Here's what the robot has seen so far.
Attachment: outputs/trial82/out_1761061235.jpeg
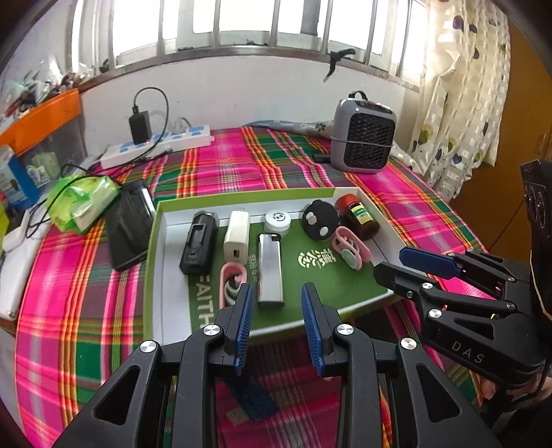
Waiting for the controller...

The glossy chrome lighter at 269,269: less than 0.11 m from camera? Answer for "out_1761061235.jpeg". Nope
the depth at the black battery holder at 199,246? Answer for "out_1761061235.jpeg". About 0.178 m
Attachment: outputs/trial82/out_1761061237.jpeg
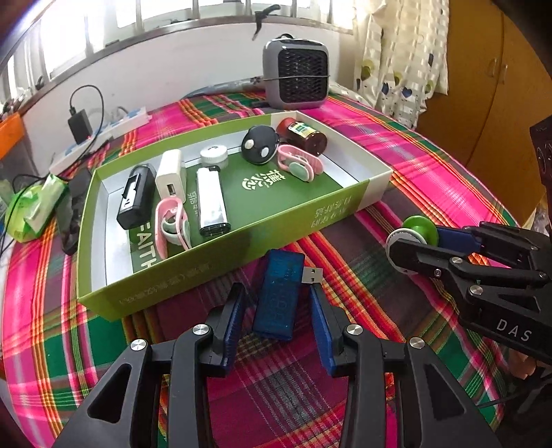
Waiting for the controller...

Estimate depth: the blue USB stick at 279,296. About 0.113 m
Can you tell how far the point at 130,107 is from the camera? About 0.364 m
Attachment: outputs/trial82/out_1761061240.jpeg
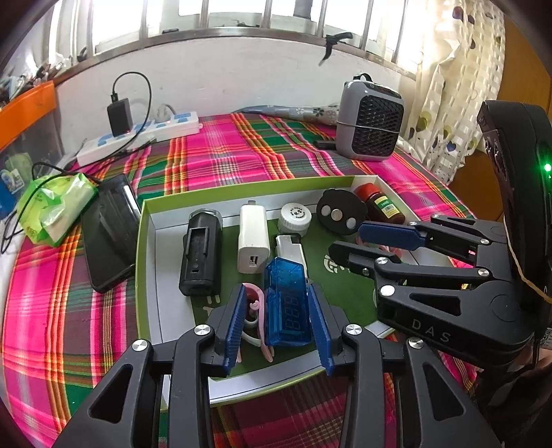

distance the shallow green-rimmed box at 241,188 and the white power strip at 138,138 About 0.280 m
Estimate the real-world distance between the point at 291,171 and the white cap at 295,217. About 0.118 m
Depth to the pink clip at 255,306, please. About 0.127 m
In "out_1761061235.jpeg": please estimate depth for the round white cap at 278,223 About 0.215 m
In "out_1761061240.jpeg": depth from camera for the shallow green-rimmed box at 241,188 About 0.171 m
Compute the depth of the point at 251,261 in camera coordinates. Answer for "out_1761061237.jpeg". About 0.140 m
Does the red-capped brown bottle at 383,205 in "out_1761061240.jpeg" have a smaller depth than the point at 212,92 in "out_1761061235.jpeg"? Yep
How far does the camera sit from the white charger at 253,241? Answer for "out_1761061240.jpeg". About 0.133 m
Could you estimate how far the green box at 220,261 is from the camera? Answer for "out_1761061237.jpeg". About 0.117 m
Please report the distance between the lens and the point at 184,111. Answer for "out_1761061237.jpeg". About 0.352 m
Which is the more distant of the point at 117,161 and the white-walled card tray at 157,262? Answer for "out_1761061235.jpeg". The point at 117,161
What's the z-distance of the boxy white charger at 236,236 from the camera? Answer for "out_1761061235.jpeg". About 0.177 m
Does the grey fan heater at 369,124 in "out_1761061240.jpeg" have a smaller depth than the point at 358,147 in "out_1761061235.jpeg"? Yep
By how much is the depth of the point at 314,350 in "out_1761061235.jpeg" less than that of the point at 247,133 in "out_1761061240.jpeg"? 0.275 m
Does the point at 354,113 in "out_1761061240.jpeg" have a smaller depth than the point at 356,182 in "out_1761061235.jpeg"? Yep
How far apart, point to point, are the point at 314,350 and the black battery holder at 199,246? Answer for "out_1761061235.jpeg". About 0.136 m
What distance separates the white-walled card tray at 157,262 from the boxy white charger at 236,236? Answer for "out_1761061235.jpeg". About 0.077 m
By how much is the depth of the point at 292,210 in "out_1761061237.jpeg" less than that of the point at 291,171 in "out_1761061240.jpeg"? 0.153 m
